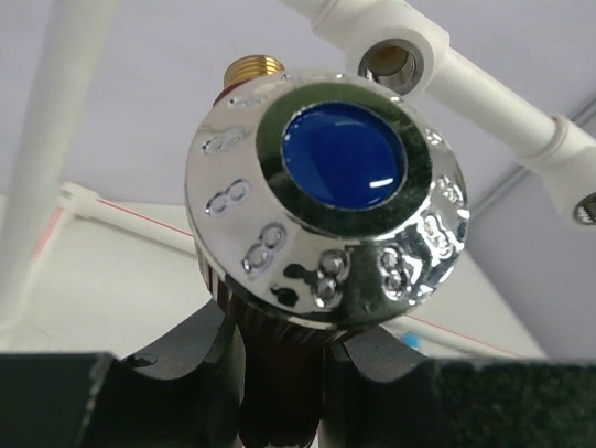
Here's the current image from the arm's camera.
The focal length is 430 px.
Looking at the point at (42, 433) and the point at (499, 18), the camera sits closer to the point at (42, 433).
Looking at the point at (501, 132) and the point at (422, 277), the camera sits closer to the point at (422, 277).
Looking at the point at (82, 129) and the point at (149, 179), the camera sits closer to the point at (82, 129).
